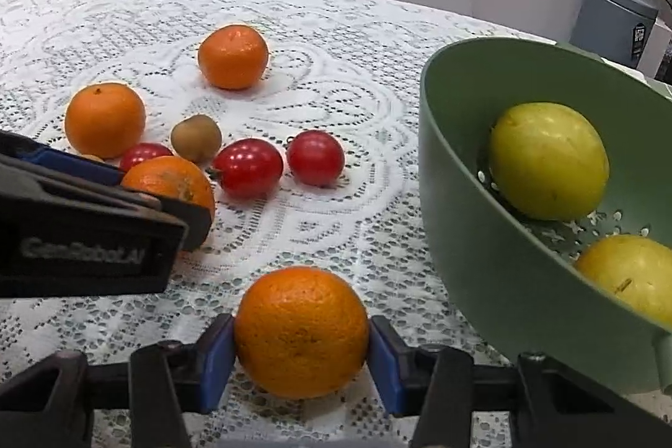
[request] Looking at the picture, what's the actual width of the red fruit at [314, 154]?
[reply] roughly 2.9 cm
